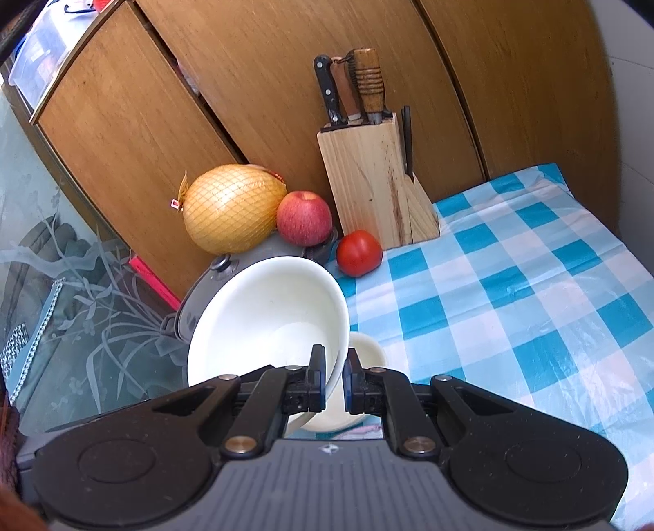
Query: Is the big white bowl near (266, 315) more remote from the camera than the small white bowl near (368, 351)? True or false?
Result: False.
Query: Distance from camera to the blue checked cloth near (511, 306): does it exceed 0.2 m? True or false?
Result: True.
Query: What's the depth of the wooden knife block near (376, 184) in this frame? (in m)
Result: 0.418 m.
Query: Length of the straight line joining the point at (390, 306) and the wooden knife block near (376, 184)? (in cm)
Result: 17.4 cm.
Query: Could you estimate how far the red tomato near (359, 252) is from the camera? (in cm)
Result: 44.4 cm.
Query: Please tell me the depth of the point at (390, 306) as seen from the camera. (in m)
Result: 0.397 m.
